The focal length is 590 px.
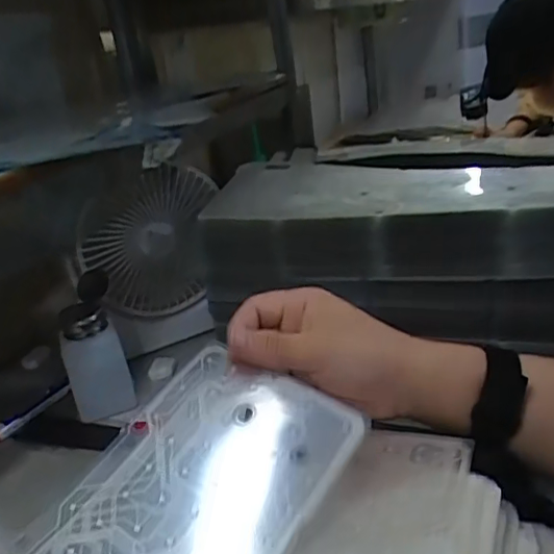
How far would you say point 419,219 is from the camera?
48.1 centimetres

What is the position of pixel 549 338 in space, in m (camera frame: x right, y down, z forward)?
(0.219, 0.050, 0.475)

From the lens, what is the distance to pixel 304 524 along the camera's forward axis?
1.018 feet

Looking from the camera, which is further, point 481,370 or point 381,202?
point 381,202

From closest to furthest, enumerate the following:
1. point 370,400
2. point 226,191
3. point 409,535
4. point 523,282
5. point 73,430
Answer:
point 409,535 < point 370,400 < point 523,282 < point 73,430 < point 226,191

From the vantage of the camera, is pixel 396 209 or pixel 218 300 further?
pixel 218 300

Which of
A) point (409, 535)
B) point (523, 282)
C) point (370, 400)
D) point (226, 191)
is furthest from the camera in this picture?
point (226, 191)

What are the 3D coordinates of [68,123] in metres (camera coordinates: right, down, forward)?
(-0.273, -0.201, 0.773)

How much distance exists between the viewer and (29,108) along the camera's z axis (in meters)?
0.770

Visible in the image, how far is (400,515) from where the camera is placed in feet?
1.044

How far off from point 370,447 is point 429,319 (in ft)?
0.548

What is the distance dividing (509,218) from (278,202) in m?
0.217

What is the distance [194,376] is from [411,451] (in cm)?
14.5

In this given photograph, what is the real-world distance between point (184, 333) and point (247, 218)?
0.653 feet

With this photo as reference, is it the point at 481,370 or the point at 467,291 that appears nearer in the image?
the point at 481,370

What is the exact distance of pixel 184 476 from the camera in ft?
1.088

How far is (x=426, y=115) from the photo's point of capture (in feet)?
6.973

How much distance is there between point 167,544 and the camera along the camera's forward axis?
0.305 meters

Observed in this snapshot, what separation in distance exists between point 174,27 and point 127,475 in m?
0.777

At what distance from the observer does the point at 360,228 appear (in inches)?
19.54

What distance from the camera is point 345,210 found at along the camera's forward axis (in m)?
0.501

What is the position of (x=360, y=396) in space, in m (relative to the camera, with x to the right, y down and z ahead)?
(0.054, 0.076, 0.377)

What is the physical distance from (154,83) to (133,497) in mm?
623
